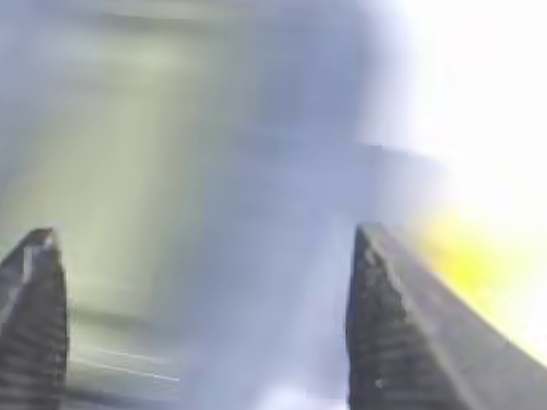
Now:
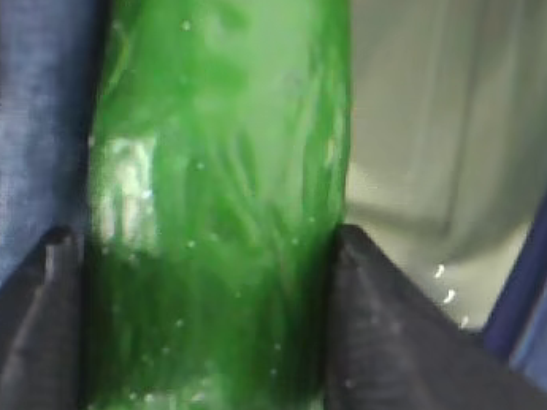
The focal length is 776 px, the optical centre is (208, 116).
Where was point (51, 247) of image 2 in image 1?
on the gripper
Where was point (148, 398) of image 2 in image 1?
out of view
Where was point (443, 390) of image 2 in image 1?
on the gripper
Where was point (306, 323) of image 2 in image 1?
moved
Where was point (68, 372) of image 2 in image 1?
on the gripper
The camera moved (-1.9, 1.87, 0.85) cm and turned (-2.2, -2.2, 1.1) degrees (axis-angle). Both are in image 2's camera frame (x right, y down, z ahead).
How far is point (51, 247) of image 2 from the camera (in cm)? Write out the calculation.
Match in image 1: it moves with the camera, so can't triangulate
Depth: about 10.6 cm
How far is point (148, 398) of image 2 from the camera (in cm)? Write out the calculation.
Match in image 1: out of view, so can't triangulate
Depth: about 10.3 cm
